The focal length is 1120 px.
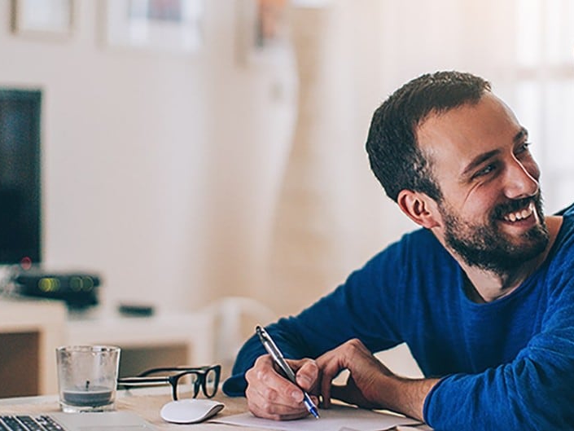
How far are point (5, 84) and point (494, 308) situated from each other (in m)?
2.44

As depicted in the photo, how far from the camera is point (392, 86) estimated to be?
3.58m

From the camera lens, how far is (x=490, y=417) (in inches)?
52.8

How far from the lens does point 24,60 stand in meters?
3.70

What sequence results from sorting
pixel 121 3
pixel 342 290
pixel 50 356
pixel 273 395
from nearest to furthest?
pixel 273 395 → pixel 342 290 → pixel 50 356 → pixel 121 3

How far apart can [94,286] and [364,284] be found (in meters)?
1.79

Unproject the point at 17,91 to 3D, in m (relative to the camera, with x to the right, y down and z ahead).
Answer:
(-0.82, -0.38, 3.49)

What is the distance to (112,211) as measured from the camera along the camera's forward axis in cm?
389

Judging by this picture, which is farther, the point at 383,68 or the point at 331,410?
the point at 383,68

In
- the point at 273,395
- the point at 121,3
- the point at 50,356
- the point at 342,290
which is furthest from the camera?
the point at 121,3

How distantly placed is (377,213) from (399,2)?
680 millimetres

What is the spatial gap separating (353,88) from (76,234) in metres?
1.05

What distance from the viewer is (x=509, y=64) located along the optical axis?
3.21 m

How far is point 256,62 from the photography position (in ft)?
13.7

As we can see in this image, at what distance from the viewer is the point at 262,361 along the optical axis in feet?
5.14

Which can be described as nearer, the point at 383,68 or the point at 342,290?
the point at 342,290

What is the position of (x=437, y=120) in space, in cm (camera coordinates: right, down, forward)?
(21, -13, 158)

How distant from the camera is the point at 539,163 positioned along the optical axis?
3.12 meters

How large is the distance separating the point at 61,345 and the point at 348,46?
54.0 inches

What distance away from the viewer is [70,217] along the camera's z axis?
380 cm

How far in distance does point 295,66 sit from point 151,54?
50 cm

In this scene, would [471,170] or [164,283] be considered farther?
[164,283]

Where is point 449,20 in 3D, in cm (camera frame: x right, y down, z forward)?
(50, -60, 339)
